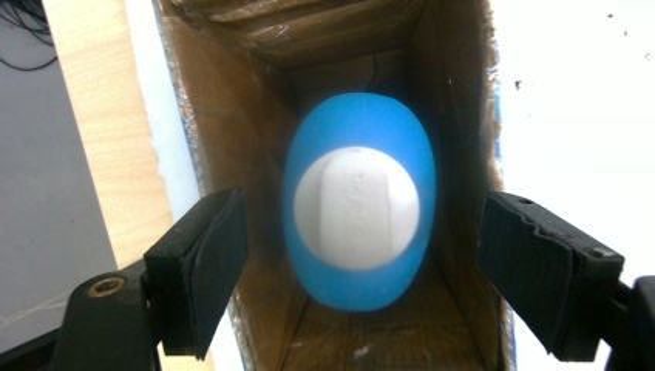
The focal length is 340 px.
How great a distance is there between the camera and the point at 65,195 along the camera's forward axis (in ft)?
3.46

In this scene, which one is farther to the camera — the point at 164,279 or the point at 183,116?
the point at 183,116

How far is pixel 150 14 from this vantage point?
28.4 cm

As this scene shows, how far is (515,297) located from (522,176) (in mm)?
217

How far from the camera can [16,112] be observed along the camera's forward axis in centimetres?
102.7

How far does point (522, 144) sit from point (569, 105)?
0.141 ft

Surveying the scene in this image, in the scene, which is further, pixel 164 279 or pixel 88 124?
pixel 88 124

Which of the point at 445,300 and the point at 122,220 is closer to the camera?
the point at 445,300

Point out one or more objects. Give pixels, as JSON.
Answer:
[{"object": "white cap", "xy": [359, 203]}]

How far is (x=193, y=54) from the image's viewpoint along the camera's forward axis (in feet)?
0.40

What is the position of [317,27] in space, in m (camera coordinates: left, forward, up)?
(0.005, 0.171, 0.081)

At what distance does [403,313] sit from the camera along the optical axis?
169 mm

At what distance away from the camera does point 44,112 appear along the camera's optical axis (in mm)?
1016

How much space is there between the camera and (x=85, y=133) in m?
0.32

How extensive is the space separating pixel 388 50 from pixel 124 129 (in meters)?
0.25

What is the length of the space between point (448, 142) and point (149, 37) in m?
0.27

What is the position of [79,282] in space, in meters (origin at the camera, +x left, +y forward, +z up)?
(0.819, 1.097, -0.317)

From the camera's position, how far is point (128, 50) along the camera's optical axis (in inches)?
11.71
